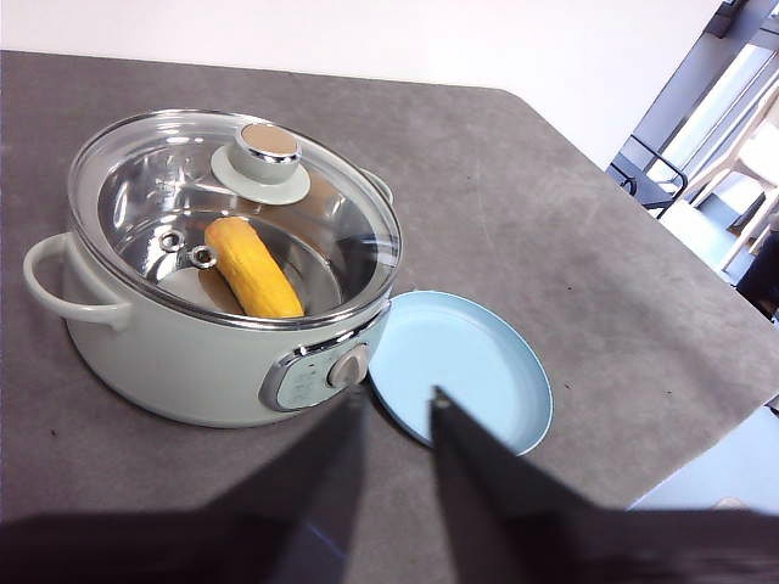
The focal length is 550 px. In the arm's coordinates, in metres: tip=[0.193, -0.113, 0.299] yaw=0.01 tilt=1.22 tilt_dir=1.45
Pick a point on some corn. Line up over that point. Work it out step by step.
Corn: pixel (253, 268)
Going straight down, the gripper lands at: (361, 468)
Offset right in the picture ≈ -0.049 m
Offset up in the picture ≈ 0.264 m
Picture right, in the arm's axes = (cos(yaw), sin(yaw)) = (cos(0.01), sin(0.01)) = (1.000, 0.010)
Picture up, in the arm's axes = (-sin(yaw), cos(yaw)) = (-0.010, 1.000)
Move = offset right × picture right + offset up × picture up = -0.049 × (1.000, 0.010) + 0.264 × (-0.010, 1.000) = (-0.052, 0.264) m
Target = tip + move = (0.193, -0.113) + (-0.052, 0.264) = (0.141, 0.151) m
Length of the move = √((-0.052)² + 0.264²) = 0.269 m
Lined up before the move (within 0.02 m)? 0.269 ≥ 0.02, so no
